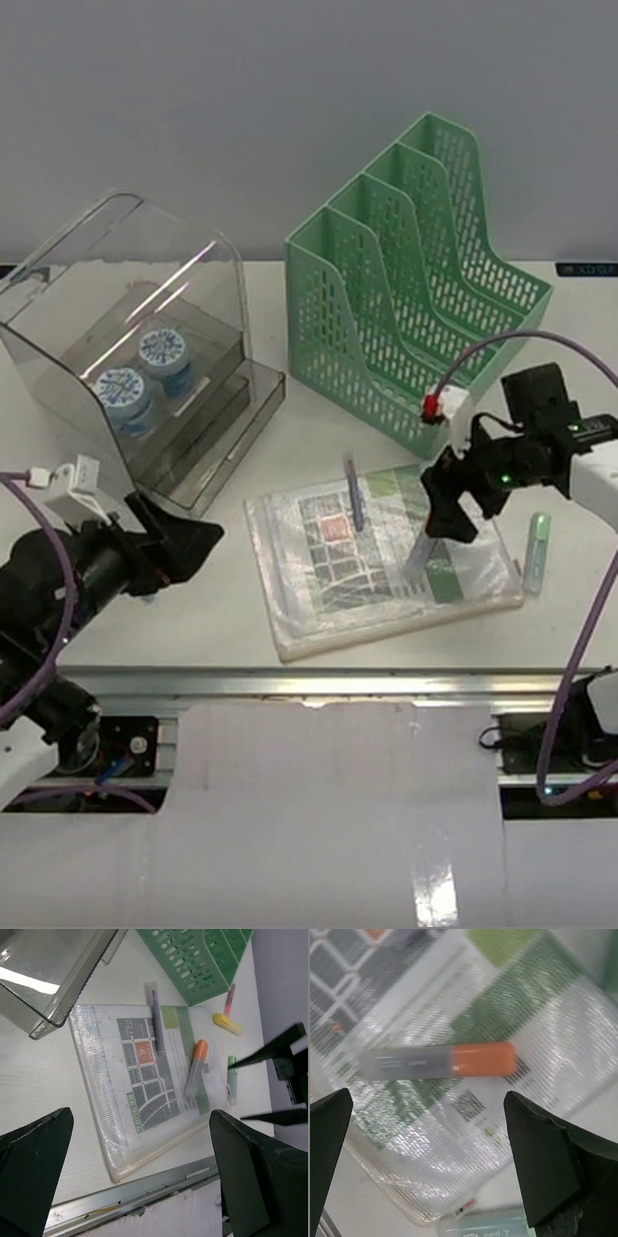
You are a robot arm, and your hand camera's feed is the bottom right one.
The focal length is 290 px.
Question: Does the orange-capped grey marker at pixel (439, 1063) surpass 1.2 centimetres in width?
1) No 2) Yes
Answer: 2)

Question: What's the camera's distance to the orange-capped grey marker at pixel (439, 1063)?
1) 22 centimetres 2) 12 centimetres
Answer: 1)

